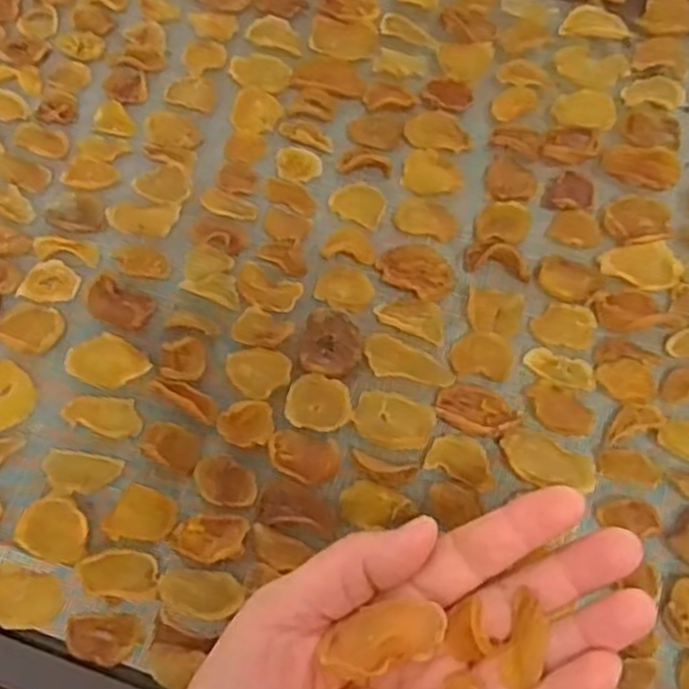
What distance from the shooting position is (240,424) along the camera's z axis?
33.0 centimetres

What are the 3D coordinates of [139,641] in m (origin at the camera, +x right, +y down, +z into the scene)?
(-0.082, 0.118, 0.301)

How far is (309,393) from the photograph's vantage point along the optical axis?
33.8 centimetres

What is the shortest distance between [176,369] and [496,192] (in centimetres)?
18.3

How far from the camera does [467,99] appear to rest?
0.401 m

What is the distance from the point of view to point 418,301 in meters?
0.359

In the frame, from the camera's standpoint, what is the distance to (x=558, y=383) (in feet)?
1.128

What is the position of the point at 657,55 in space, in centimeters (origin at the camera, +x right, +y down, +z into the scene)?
(16.9, -15.5, 39.6)

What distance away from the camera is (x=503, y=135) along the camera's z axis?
389 mm

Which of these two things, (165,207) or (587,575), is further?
(165,207)

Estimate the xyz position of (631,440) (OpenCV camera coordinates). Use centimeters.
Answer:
(12.9, 4.3, 33.7)

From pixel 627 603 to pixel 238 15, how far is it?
0.369 m

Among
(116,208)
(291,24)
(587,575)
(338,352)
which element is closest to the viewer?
(587,575)

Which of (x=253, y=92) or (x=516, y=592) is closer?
(x=516, y=592)

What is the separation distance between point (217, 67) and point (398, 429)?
235 mm

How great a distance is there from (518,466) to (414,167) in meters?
0.164

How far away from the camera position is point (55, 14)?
1.434 ft

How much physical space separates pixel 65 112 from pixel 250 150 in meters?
0.108

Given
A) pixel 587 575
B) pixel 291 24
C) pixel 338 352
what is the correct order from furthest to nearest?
pixel 291 24 > pixel 338 352 > pixel 587 575

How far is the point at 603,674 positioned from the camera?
0.226 m

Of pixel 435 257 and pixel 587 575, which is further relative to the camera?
pixel 435 257

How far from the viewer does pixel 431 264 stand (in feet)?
1.194

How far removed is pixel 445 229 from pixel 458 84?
0.086 m
